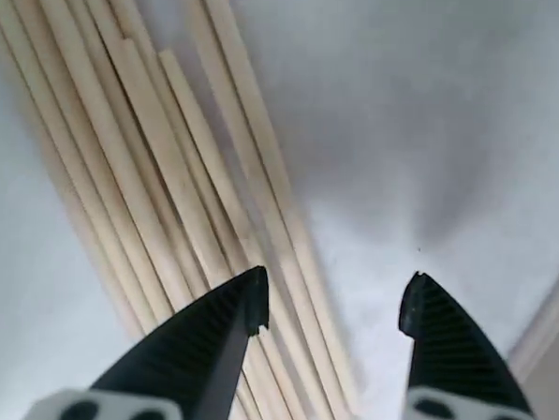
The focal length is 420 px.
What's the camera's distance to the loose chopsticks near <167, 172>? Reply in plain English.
The loose chopsticks near <167, 172> appears at a camera distance of 123 mm.
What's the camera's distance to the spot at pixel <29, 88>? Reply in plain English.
The spot at pixel <29, 88> appears at a camera distance of 114 mm.
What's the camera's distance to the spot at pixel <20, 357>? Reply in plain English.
The spot at pixel <20, 357> appears at a camera distance of 149 mm.
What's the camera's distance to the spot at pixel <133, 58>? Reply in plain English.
The spot at pixel <133, 58> appears at a camera distance of 111 mm.
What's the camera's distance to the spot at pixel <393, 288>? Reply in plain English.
The spot at pixel <393, 288> appears at a camera distance of 144 mm.
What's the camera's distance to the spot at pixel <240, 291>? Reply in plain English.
The spot at pixel <240, 291> appears at a camera distance of 115 mm.
